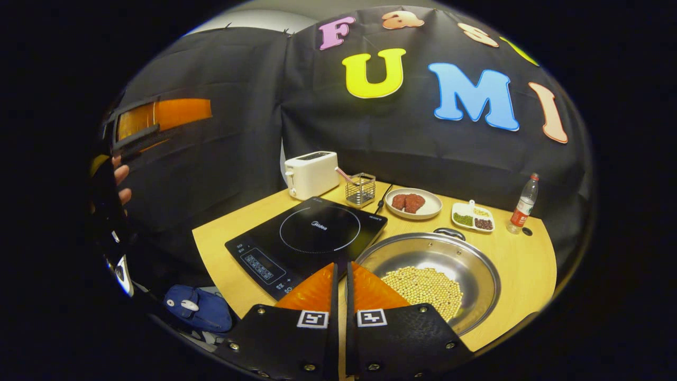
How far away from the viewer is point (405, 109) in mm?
588

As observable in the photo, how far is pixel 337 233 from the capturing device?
0.386 metres

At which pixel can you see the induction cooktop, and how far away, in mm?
(309,235), 378 mm

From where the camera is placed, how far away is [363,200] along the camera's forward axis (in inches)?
23.01

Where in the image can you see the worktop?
(521,261)

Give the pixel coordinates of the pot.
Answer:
(428, 268)

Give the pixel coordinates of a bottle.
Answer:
[523, 205]

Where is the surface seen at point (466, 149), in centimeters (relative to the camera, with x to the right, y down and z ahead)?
(48.8, -19.7, 49.7)

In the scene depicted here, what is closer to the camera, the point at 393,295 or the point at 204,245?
the point at 393,295

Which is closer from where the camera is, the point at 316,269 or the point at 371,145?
the point at 316,269

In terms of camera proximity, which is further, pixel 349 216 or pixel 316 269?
pixel 349 216

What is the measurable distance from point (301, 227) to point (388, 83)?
0.723m

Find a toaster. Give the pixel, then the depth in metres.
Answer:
(310, 174), 0.618 metres

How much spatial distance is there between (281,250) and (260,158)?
95.8 cm

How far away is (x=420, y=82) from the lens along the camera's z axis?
0.488 metres

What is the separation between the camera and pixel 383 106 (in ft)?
2.100

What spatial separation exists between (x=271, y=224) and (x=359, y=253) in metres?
0.239

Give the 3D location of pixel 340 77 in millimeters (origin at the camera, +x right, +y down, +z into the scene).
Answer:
(7, -680, 676)

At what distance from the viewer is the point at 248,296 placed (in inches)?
9.59

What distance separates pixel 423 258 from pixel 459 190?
0.439 m

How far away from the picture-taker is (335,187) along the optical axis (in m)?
0.768

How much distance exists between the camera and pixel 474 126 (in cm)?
43.9
